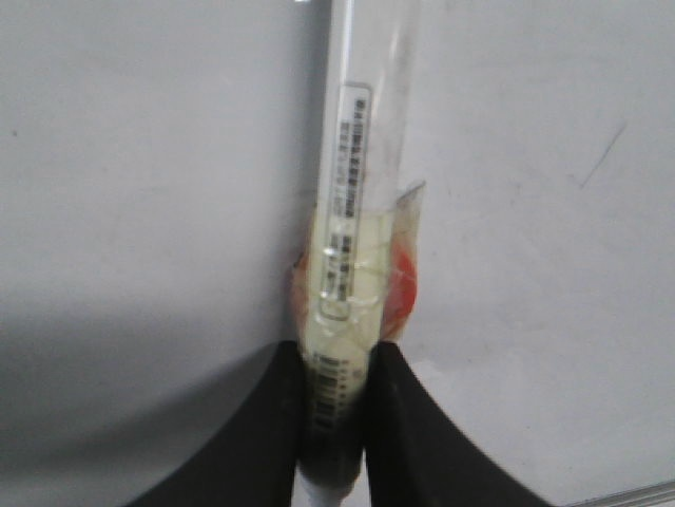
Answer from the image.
The picture puts pixel [655, 233] at a depth of 13.8 centimeters.
The actual distance between pixel [107, 415] and pixel [619, 325] is close to 13.9 centimeters.
Between pixel [619, 325] and pixel [284, 227], the one that lies farther from the camera is pixel [619, 325].
Taking depth into account, pixel [434, 114] and pixel [655, 233] are 7.2 centimeters apart.
From the viewpoint of this photo, pixel [434, 114] is 11.3 centimeters away.
The distance from the camera to pixel [621, 411] comes out to 16.5 centimeters.
